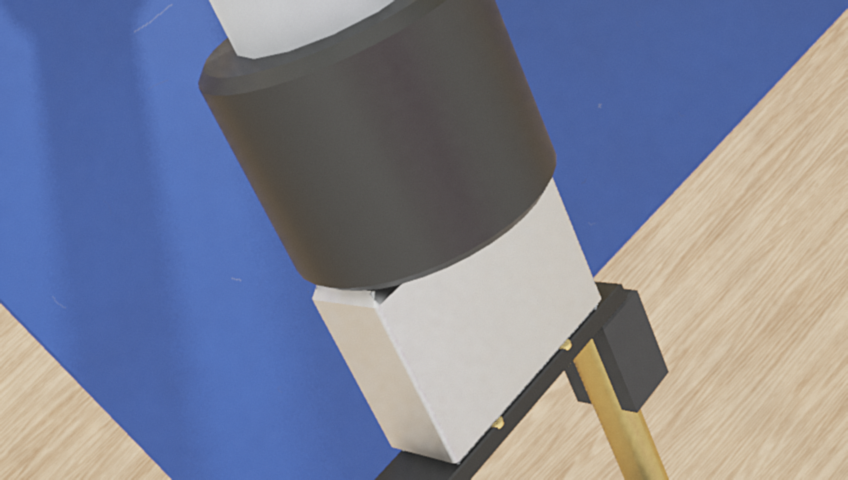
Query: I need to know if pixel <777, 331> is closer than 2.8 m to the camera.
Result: yes
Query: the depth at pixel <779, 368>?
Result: about 1.2 m
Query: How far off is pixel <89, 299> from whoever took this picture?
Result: about 0.6 m
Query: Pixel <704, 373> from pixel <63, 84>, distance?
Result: about 0.8 m
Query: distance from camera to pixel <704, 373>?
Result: about 1.2 m
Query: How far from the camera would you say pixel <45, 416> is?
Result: about 1.2 m
